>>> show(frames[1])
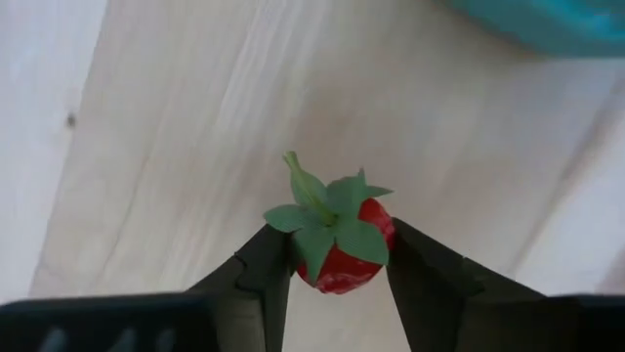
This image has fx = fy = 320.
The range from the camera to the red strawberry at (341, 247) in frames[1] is 3.2 in.
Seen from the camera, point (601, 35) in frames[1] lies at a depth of 3.1 in.
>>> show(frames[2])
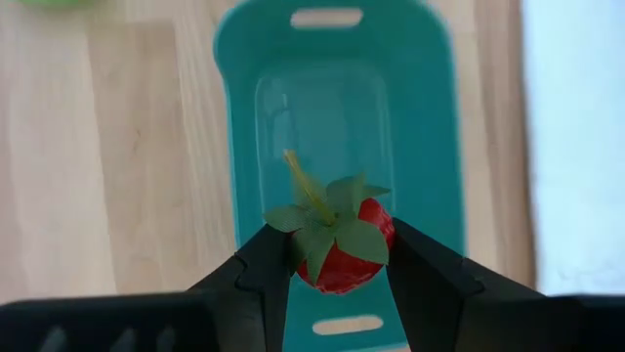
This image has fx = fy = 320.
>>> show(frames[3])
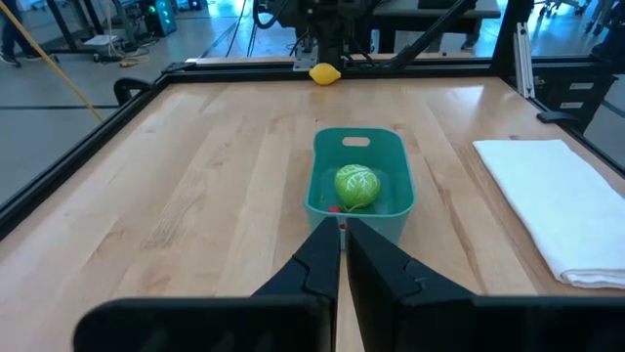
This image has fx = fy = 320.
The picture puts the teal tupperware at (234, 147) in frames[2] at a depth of 6.7 in.
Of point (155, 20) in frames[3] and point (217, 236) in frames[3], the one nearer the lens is point (217, 236) in frames[3].
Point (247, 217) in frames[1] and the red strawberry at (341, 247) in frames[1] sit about 2.1 in from each other.
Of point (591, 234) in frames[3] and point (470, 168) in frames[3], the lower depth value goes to point (591, 234) in frames[3].
